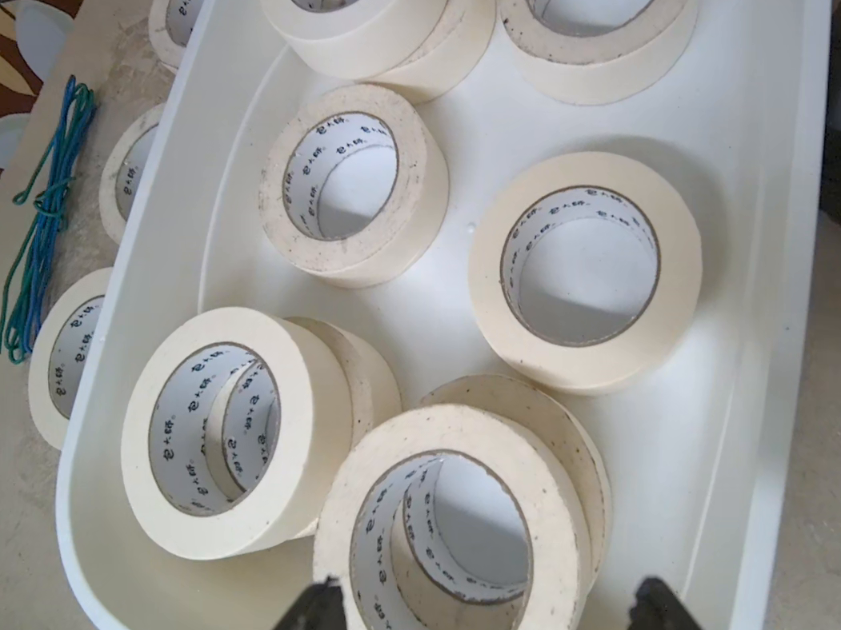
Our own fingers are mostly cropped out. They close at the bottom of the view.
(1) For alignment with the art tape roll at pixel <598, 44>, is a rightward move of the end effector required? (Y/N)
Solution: Y
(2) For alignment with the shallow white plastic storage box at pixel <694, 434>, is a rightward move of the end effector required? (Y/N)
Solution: Y
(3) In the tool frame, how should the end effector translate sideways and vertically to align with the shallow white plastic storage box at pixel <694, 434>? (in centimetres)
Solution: right 10.4cm, then down 8.4cm
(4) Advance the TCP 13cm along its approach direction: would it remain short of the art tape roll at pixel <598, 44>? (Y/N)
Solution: Y
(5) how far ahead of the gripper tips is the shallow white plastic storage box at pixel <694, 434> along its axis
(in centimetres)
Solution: 14.9cm
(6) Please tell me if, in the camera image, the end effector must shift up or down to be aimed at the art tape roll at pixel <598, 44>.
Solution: up
